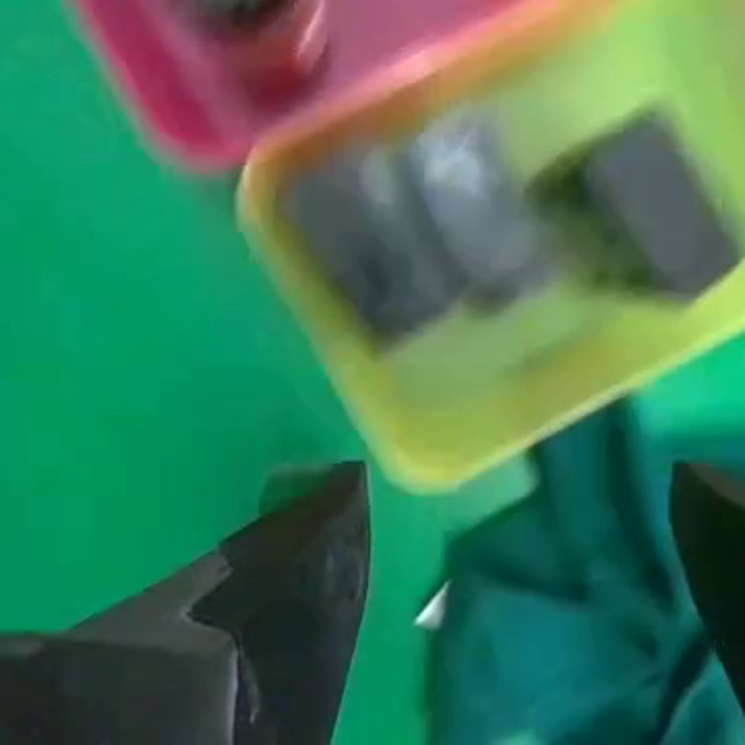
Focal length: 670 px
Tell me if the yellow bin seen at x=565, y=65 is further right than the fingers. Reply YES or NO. YES.
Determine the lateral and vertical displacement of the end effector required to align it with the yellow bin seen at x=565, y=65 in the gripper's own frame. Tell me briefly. You'd move 29 mm to the right and 79 mm up.
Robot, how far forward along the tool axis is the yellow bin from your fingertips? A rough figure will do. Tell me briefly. The yellow bin is 203 mm ahead.
